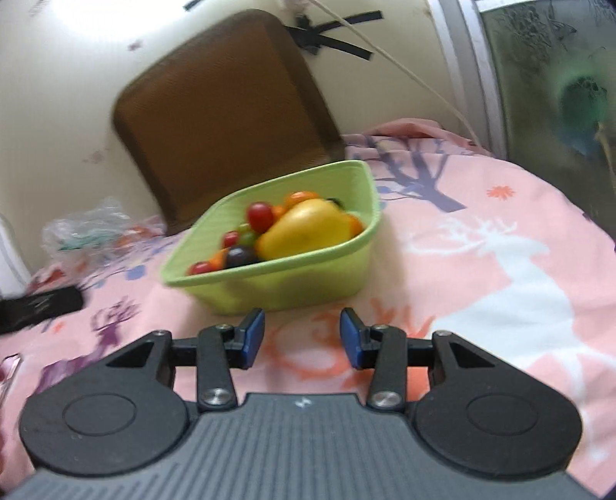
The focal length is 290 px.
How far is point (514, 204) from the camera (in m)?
0.213
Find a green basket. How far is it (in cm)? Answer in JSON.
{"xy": [332, 273], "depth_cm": 16.9}
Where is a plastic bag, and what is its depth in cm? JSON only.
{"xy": [84, 242], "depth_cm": 47.2}
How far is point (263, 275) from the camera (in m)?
0.171
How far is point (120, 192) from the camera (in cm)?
54.2
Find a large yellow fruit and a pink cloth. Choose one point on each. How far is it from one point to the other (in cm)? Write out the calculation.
Large yellow fruit: pixel (315, 224), depth ≈ 17.9 cm
Pink cloth: pixel (484, 252), depth ≈ 17.9 cm
Offset in the image plane ≈ 12.6 cm
Depth offset = 17.9 − 17.9 = 0.0 cm
Total distance = √(offset in the image plane² + depth offset²) = √(12.6² + 0.0²) = 12.6 cm
